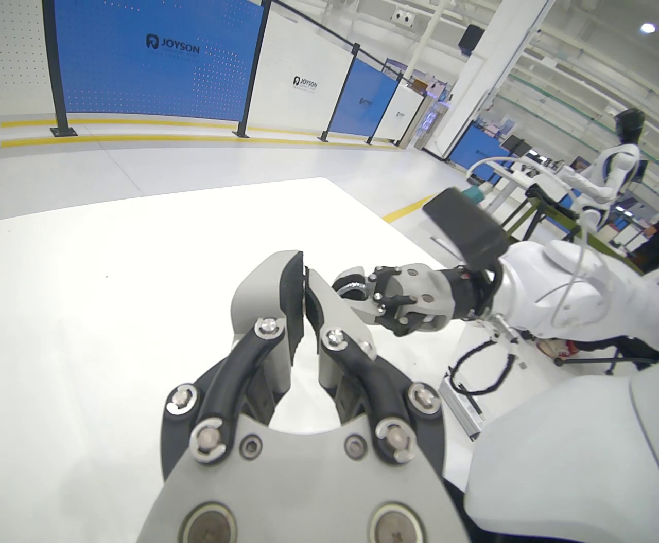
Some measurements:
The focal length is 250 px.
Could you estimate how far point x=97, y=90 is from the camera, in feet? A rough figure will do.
I'd estimate 5 feet.
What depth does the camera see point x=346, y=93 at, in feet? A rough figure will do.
Approximately 11 feet.
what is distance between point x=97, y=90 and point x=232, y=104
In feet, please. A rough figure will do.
Just about 4 feet.
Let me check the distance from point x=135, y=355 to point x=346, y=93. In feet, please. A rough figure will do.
It comes to 13 feet.
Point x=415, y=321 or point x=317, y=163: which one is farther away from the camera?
Point x=317, y=163 lies farther out.
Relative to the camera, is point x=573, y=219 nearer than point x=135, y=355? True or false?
false
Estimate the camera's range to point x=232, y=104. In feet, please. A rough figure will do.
It's 7 feet away.
